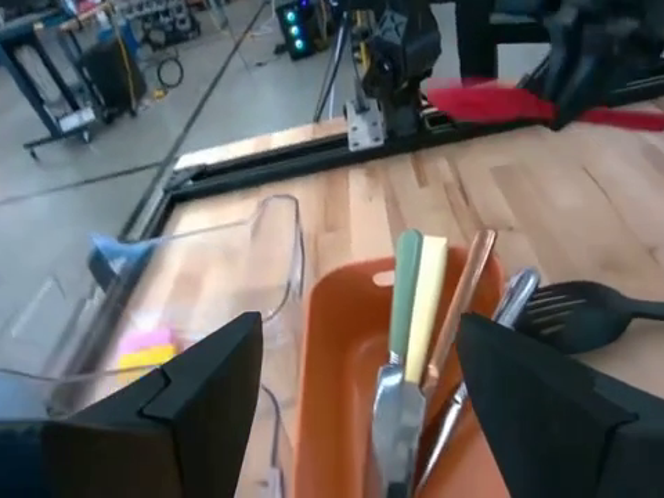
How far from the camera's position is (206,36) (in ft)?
18.300

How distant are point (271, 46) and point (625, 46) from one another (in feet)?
16.409

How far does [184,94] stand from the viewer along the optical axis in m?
4.278

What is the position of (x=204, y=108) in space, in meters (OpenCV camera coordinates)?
(-1.104, -1.208, 3.830)

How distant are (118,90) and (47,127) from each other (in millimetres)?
716

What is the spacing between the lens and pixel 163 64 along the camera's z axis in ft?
16.066

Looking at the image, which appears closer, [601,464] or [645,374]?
[601,464]

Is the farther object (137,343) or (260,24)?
(260,24)

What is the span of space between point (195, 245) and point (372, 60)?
32.7 centimetres

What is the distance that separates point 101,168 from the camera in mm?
3342

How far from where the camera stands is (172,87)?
4536 millimetres

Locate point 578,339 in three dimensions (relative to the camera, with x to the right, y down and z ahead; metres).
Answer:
(0.178, 0.065, 0.325)

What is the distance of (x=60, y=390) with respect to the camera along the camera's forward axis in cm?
41.5

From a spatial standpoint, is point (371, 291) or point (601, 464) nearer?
point (601, 464)

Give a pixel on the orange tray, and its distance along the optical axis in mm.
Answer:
[332, 345], 353 mm

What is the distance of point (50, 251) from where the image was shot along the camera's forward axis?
2540 millimetres

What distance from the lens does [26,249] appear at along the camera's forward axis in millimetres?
2624

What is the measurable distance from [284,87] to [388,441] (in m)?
3.794
